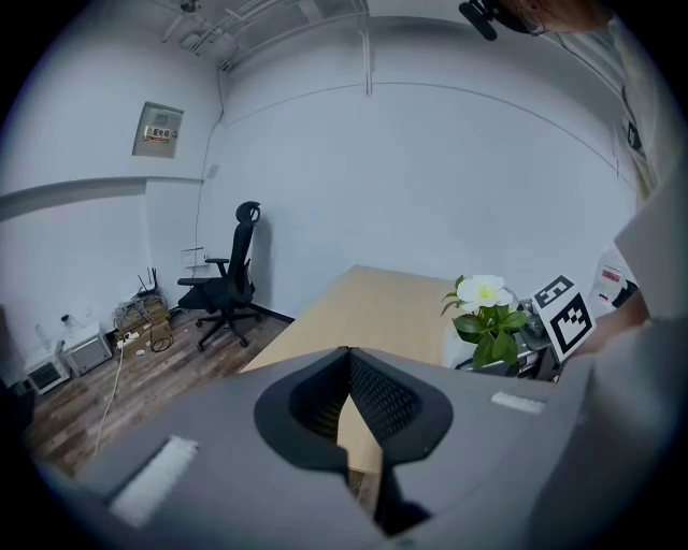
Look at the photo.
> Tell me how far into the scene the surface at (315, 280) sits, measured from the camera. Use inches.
51.3 inches
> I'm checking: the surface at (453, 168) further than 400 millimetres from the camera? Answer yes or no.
yes
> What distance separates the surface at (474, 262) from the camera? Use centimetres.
89.1 centimetres
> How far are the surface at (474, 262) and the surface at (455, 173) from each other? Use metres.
0.573 metres
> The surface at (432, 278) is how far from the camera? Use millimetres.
961 millimetres
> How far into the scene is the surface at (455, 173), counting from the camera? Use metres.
0.788 metres
